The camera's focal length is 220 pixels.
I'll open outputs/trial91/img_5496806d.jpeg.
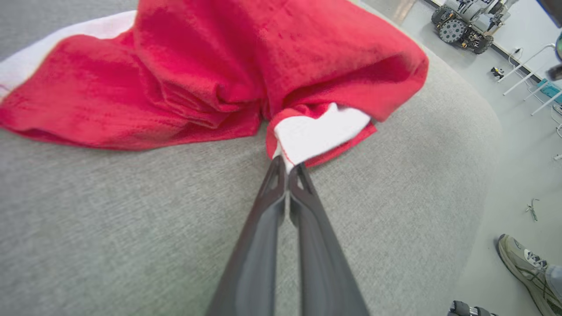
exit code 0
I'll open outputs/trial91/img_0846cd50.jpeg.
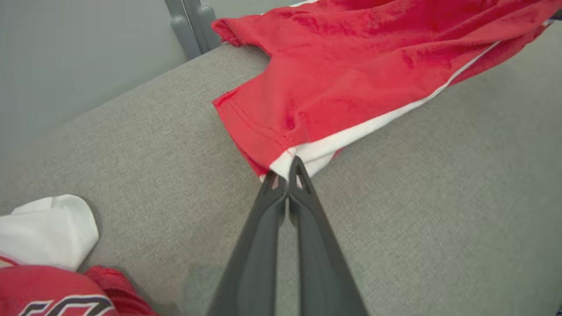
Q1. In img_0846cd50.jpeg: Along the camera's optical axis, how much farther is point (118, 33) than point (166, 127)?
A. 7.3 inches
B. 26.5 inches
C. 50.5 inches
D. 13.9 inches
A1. A

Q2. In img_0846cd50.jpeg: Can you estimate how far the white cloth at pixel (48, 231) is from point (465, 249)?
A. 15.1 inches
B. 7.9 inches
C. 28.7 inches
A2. A

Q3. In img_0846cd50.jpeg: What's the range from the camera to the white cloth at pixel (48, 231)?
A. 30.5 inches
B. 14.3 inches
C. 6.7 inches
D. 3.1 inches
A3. C

